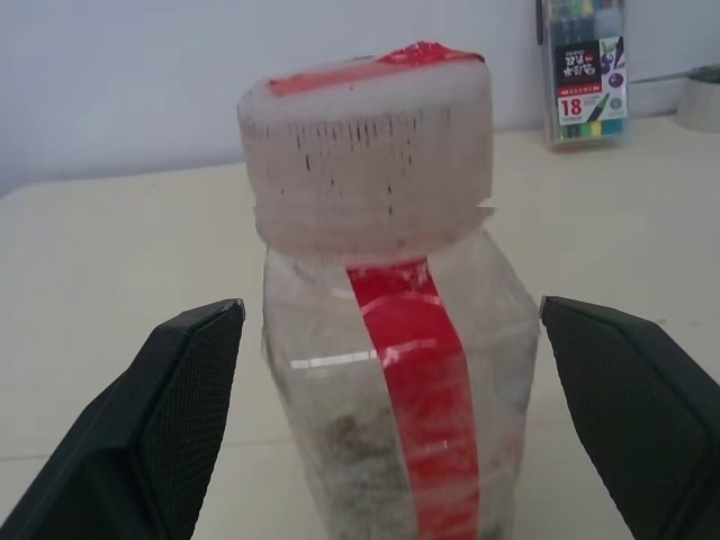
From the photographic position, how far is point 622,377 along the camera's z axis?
74mm

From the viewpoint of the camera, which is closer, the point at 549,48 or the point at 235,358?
the point at 235,358

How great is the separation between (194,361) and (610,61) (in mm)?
505

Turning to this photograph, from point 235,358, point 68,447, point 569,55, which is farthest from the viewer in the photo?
point 569,55

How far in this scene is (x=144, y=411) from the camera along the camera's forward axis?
0.197ft

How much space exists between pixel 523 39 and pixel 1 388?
568 millimetres

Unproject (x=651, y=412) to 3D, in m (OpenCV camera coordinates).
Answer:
(0.044, 0.021, 0.067)

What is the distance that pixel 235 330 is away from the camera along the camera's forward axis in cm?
9.6

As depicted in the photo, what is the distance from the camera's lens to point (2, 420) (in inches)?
9.72

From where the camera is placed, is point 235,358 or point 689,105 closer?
point 235,358

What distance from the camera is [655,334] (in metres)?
0.073

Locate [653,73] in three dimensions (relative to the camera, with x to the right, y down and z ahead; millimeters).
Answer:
(336, -229, 507)

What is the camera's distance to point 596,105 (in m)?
0.440

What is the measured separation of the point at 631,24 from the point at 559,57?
0.401 feet

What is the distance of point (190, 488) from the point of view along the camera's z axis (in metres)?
0.070

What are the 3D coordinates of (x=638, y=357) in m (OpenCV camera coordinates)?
(0.044, 0.014, 0.070)

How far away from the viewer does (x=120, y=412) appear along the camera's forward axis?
0.198ft

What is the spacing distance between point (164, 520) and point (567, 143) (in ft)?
1.671

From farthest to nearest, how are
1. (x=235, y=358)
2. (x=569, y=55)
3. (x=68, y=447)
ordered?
(x=569, y=55) → (x=235, y=358) → (x=68, y=447)

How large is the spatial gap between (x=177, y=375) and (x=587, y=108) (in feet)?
1.596

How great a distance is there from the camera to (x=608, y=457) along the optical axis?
0.259ft

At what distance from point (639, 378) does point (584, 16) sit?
491mm
